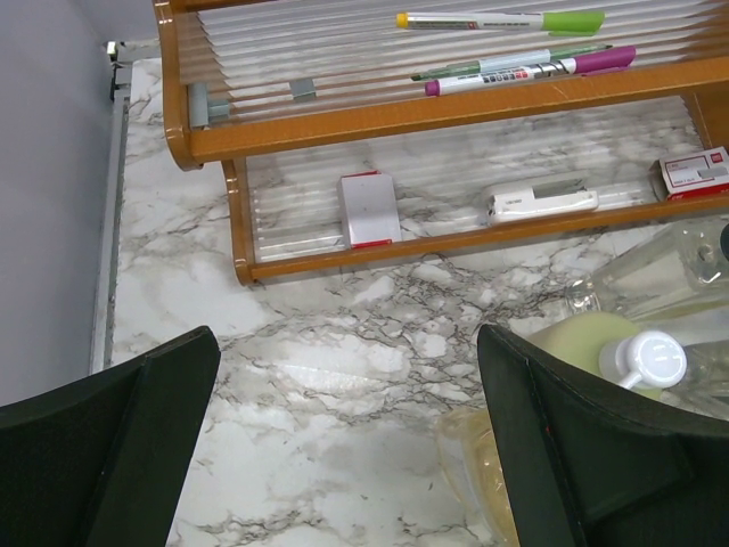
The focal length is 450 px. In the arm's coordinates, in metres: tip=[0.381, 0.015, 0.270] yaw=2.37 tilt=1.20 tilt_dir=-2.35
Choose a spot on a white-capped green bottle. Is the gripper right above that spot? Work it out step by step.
White-capped green bottle: at (621, 353)
Going straight down, the gripper lands at: (359, 395)
Offset right in the picture ≈ 0.146 m
Offset up in the picture ≈ 0.008 m
Picture right, in the arm's axes = (cos(yaw), sin(yaw)) = (cos(2.37), sin(2.37)) = (-0.717, 0.697)
Picture up, in the arm's axes = (-sin(yaw), cos(yaw)) = (-0.697, -0.717)
Move = offset right * picture right + offset up * picture up = 0.146 * (-0.717, 0.697) + 0.008 * (-0.697, -0.717) = (-0.110, 0.096) m
New position = tip + move = (0.381, 0.015) + (-0.110, 0.096) = (0.271, 0.111) m
Distance to move = sqrt((-0.110)^2 + 0.096^2) = 0.146 m
Lined up (within 0.02 m)? 0.146 >= 0.02, so no
